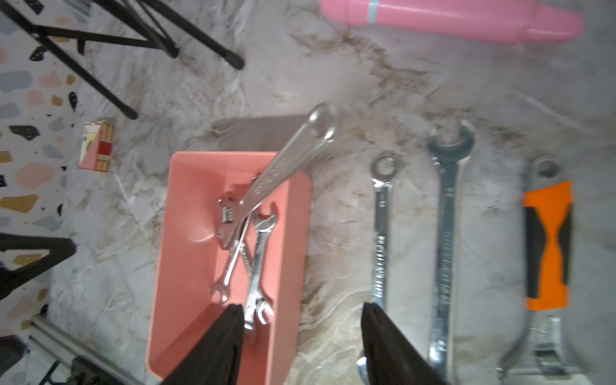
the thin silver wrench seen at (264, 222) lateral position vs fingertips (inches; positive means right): -2.1
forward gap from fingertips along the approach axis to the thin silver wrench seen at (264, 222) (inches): 6.9
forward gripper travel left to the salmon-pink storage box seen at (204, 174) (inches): 7.8
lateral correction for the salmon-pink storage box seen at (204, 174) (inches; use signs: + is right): -5.2
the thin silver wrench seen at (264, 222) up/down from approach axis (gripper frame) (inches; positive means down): 2.9
